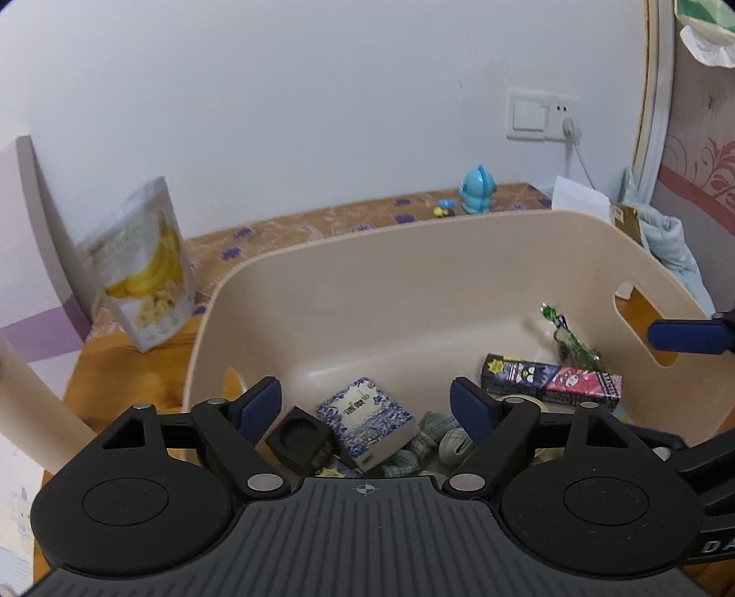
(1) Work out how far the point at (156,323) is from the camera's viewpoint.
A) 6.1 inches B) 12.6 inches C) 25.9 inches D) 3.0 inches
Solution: B
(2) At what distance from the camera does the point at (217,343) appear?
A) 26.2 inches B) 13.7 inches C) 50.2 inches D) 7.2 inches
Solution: D
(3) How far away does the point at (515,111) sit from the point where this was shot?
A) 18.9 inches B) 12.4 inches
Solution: A
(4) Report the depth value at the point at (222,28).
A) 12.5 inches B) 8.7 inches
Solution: A
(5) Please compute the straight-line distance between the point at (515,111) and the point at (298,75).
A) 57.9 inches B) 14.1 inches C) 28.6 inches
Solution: B
